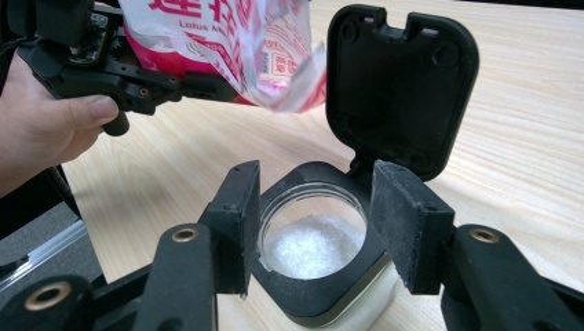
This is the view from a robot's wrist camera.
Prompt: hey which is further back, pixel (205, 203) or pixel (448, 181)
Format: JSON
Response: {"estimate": "pixel (205, 203)"}

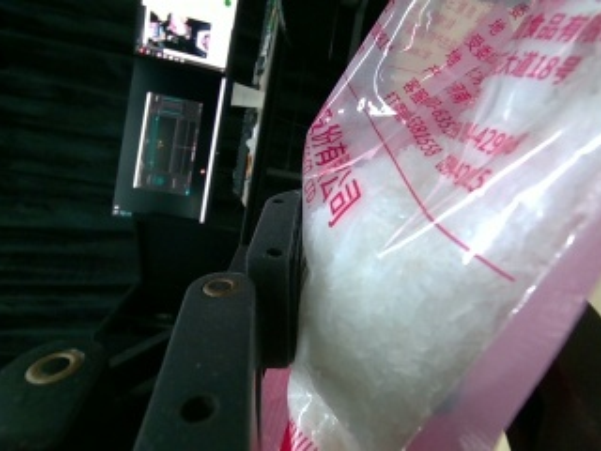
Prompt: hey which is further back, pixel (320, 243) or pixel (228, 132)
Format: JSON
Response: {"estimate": "pixel (228, 132)"}

